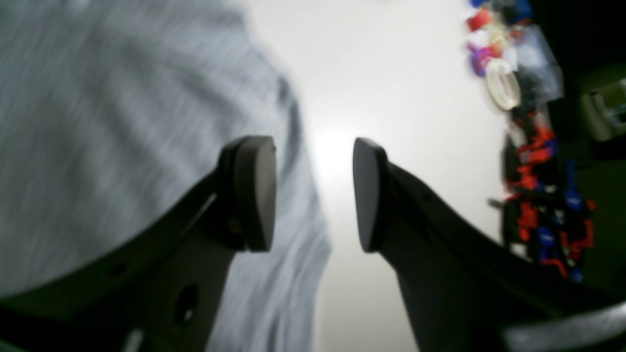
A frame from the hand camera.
In this image, the depth of the cloth at (x=122, y=97) is roughly 178 mm.
The vector from the cloth at (x=122, y=97) to the tape roll at (x=504, y=88) has a length of 720 mm.
Comparing the spot at pixel (x=329, y=110) with the tape roll at (x=504, y=88), the nearer to the camera is the spot at pixel (x=329, y=110).
The picture puts the spot at pixel (x=179, y=86) at a depth of 202 mm.
The distance of the spot at pixel (x=455, y=75) from the spot at pixel (x=500, y=189) is about 236 mm.
The spot at pixel (x=500, y=189) is at a depth of 511 mm.
Relative to the camera, the spot at pixel (x=434, y=247) sits at a depth of 65 mm.
